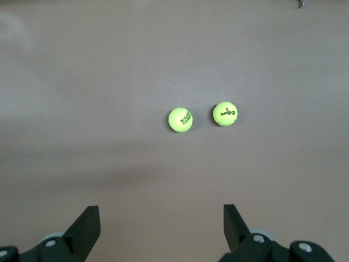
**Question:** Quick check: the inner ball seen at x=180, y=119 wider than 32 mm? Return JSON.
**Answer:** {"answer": true}

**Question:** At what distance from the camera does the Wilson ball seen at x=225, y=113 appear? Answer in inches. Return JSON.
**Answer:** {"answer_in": 22.6}

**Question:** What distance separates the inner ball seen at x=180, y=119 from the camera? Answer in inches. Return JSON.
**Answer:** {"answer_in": 22.3}

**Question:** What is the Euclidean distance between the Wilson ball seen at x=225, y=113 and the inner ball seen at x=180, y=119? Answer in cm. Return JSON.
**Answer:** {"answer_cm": 12.4}

